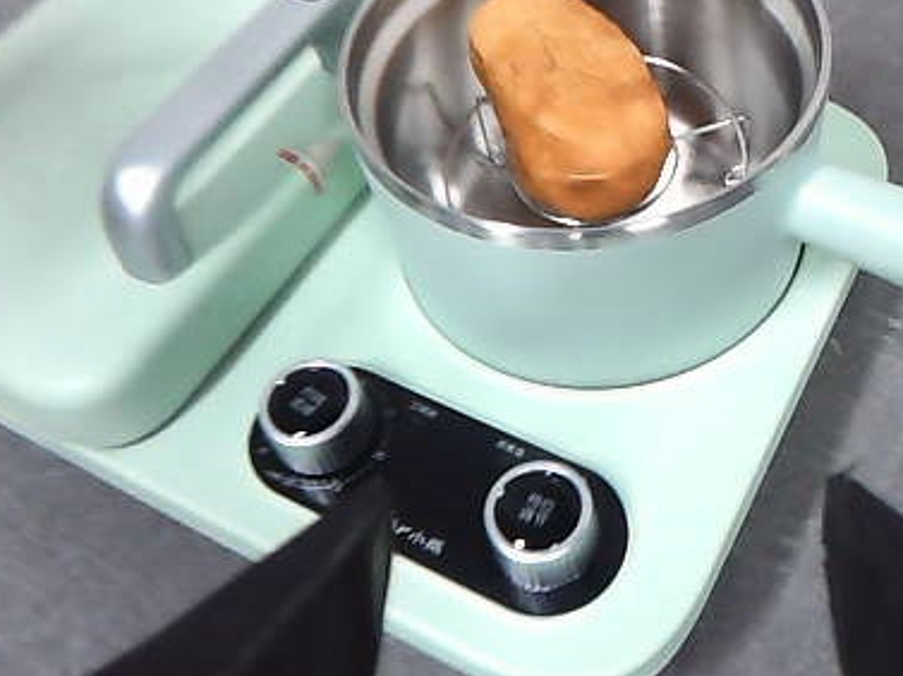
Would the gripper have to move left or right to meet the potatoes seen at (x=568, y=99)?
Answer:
Left.
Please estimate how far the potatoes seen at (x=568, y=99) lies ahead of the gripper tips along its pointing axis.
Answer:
22.7 centimetres.
